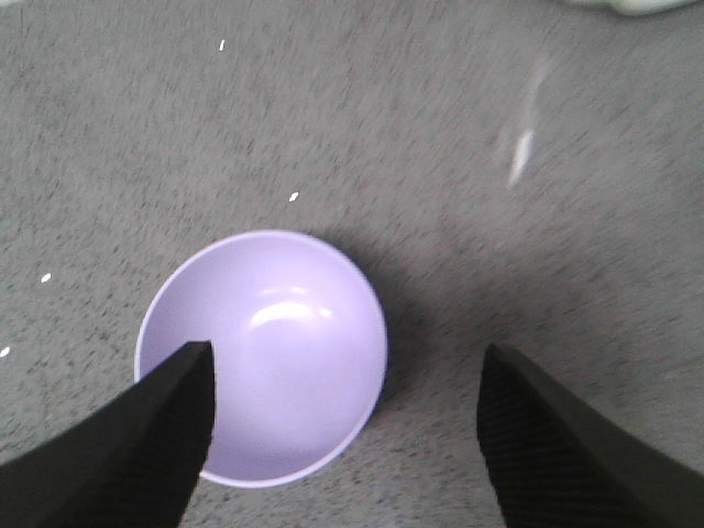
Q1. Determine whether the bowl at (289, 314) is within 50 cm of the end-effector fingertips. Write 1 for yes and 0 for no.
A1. 1

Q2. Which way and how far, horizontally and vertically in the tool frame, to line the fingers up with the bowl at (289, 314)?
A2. 3.5 cm to the left and 8.2 cm down

